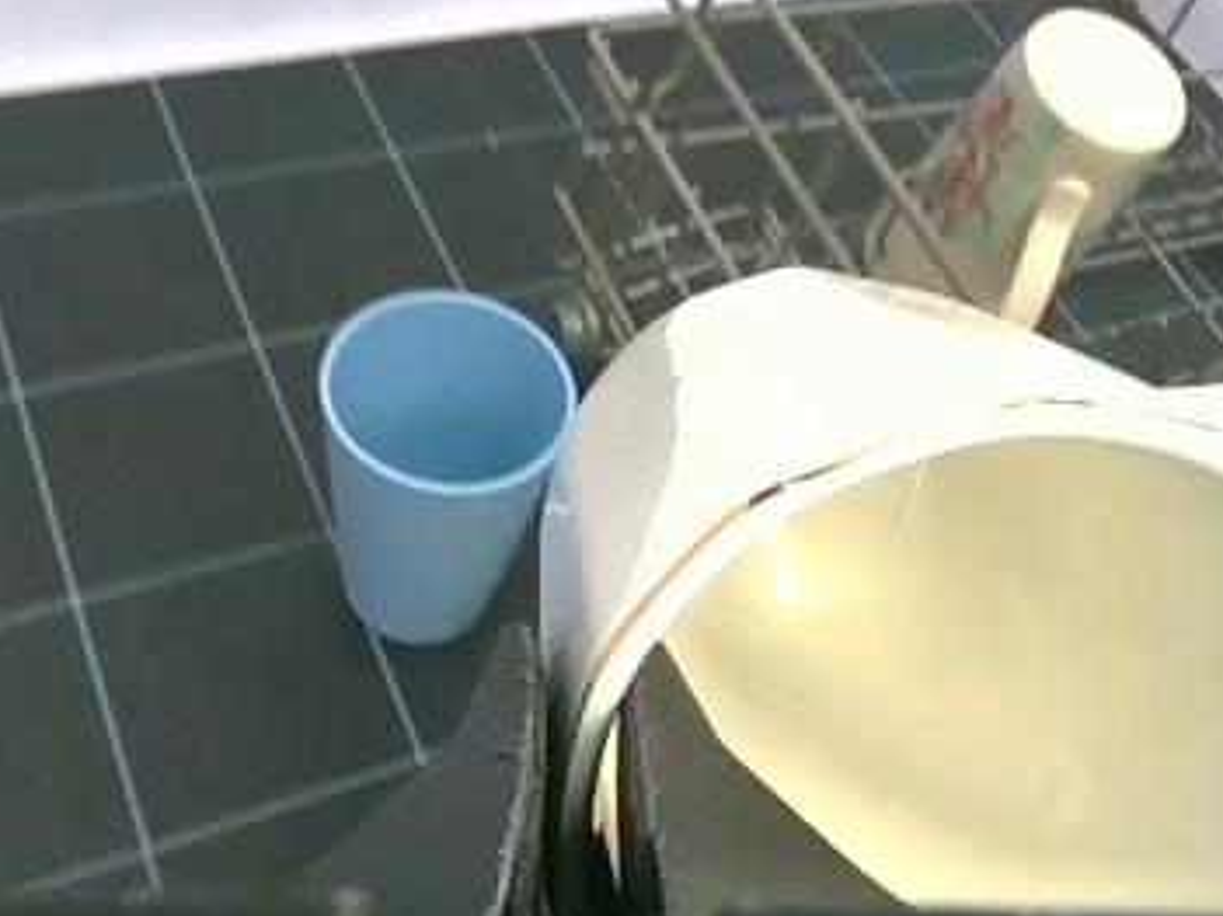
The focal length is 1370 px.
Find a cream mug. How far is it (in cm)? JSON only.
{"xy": [1047, 141], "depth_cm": 54.9}
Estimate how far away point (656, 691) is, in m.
0.123
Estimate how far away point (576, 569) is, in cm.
13.7
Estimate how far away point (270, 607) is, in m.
0.548
